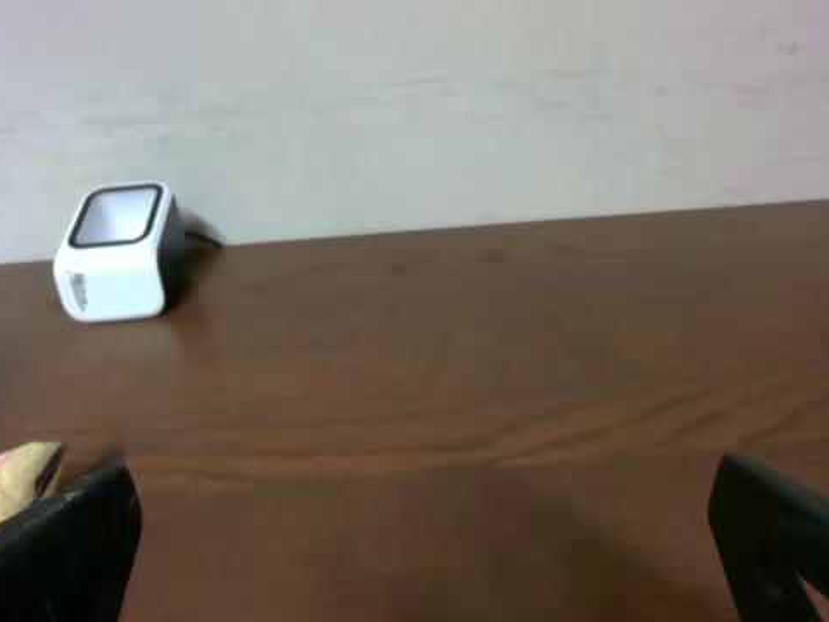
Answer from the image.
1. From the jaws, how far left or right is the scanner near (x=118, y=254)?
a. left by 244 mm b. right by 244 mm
a.
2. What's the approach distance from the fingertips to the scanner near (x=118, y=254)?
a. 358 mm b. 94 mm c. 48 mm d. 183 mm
a.
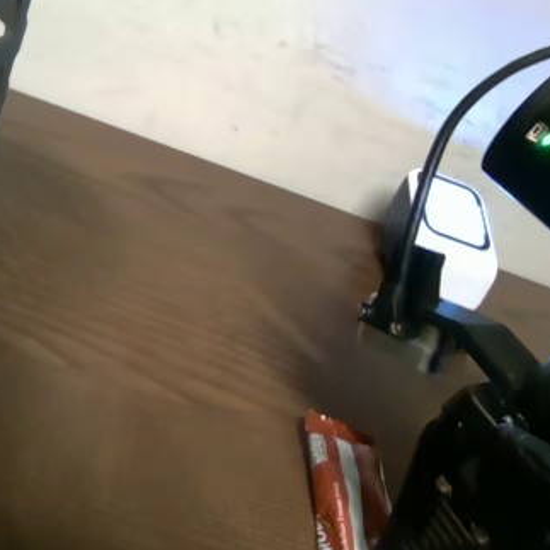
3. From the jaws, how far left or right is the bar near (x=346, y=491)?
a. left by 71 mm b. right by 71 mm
b.
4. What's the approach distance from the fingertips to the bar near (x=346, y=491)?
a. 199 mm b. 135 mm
b.
